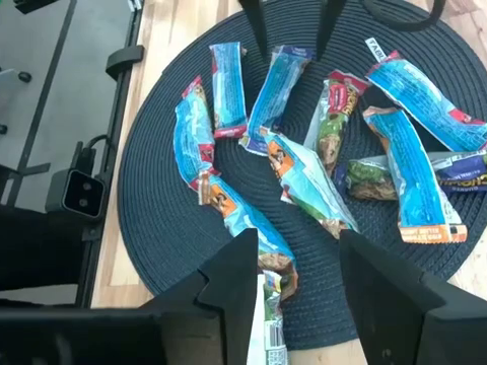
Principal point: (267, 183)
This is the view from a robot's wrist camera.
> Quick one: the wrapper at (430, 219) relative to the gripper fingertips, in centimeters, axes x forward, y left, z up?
(9.9, -9.3, -0.3)
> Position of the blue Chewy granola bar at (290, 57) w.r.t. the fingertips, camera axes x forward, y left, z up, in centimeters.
(22.6, -1.2, 14.9)
